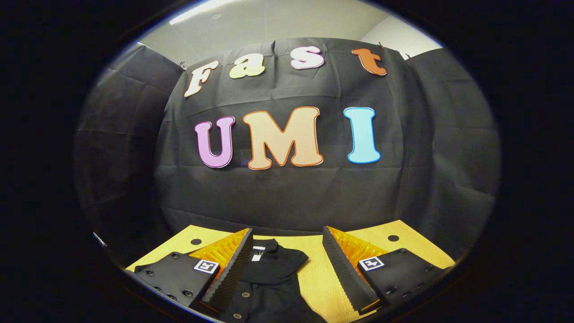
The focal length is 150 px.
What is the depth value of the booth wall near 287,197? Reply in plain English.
About 68.5 cm from the camera.
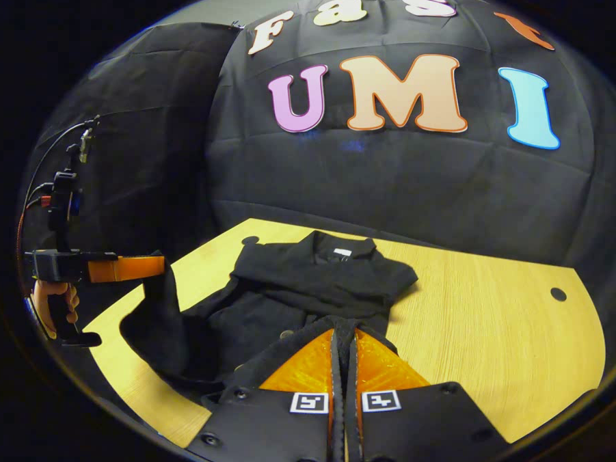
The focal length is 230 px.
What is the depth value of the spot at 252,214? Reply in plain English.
About 106.0 cm from the camera.
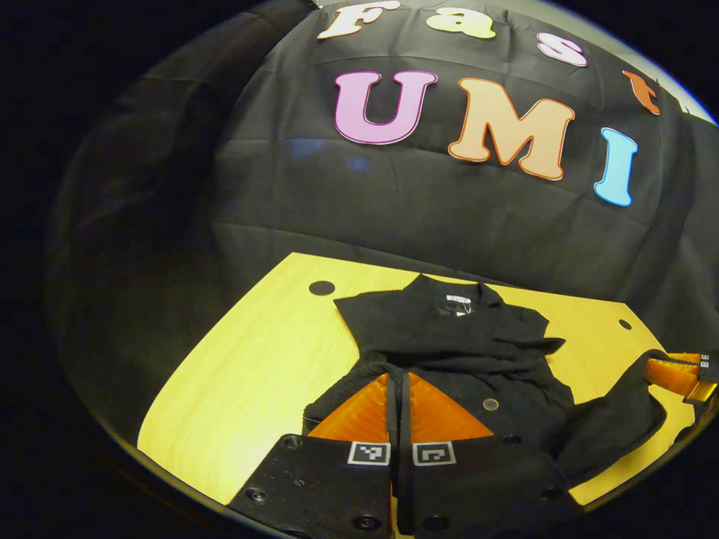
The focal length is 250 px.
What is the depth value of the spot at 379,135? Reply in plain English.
About 56.4 cm from the camera.
